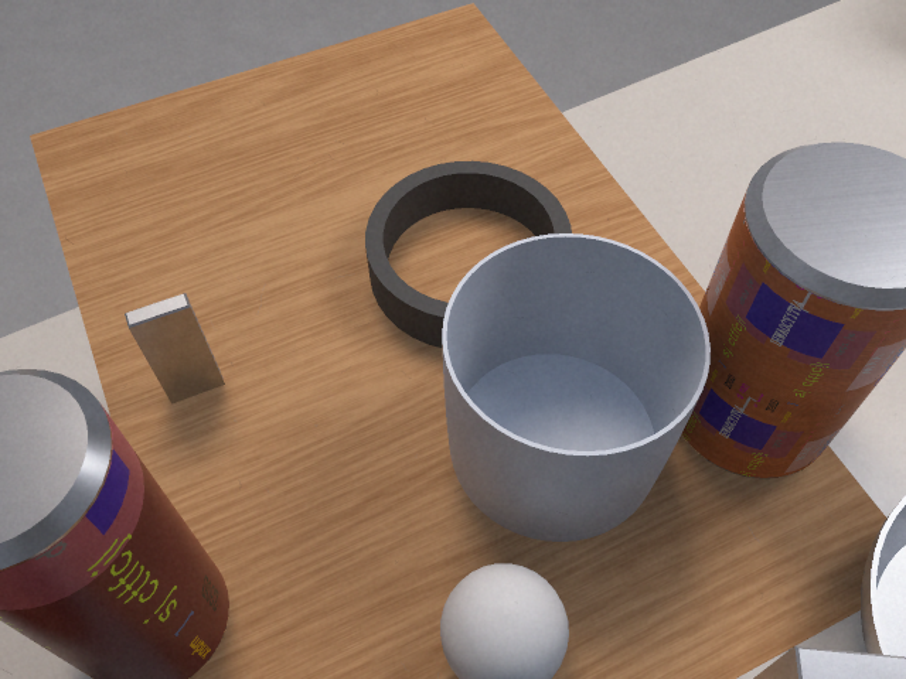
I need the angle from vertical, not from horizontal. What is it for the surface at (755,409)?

0°

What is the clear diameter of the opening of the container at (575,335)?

85 millimetres

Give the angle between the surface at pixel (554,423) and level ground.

0°

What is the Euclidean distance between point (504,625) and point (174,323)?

162 millimetres

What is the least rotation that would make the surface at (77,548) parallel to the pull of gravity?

0°

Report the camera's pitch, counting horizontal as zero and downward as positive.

56°

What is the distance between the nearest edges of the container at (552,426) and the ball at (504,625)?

19 millimetres

